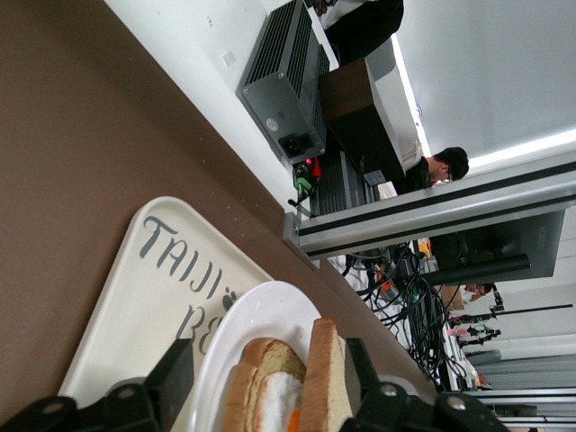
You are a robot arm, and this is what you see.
Can you tell if the spot at pixel <500, 96> is more than 400 centimetres away from the camera? (Y/N) -> N
Which object has the greater depth, the spot at pixel <100, 301> or the spot at pixel <392, 419>? -> the spot at pixel <100, 301>
What's nearer the camera in this picture, the spot at pixel <88, 246> or the spot at pixel <488, 410>? -> the spot at pixel <488, 410>
